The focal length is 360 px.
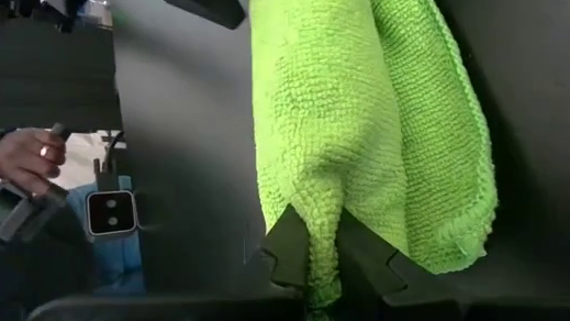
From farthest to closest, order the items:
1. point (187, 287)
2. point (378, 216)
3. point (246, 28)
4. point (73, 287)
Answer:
point (73, 287) → point (187, 287) → point (246, 28) → point (378, 216)

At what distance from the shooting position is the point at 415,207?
4.70 inches

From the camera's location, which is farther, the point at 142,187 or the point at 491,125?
the point at 142,187

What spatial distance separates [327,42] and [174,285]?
275mm

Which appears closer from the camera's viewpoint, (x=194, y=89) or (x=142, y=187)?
(x=194, y=89)

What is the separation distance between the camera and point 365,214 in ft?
0.337

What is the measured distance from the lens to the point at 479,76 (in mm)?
117

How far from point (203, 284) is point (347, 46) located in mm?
222

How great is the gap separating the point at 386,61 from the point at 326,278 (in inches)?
3.28

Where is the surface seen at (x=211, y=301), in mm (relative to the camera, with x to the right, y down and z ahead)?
(-7, 14, 35)

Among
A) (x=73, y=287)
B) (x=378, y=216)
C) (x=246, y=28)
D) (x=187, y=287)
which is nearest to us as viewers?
(x=378, y=216)

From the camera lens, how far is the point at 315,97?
0.101 metres

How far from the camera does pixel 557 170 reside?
0.330 feet

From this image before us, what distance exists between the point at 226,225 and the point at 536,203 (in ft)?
0.600

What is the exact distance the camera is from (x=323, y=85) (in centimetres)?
10.2

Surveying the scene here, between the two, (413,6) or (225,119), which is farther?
(225,119)

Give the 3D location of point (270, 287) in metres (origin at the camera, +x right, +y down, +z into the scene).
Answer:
(-0.002, 0.021, 0.059)

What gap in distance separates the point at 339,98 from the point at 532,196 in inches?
2.59

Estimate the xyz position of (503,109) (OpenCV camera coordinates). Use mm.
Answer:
(69, -16, 112)

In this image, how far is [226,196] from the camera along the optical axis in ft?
0.800

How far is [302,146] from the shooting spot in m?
0.096

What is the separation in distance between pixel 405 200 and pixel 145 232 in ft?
1.023

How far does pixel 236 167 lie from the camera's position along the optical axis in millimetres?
234
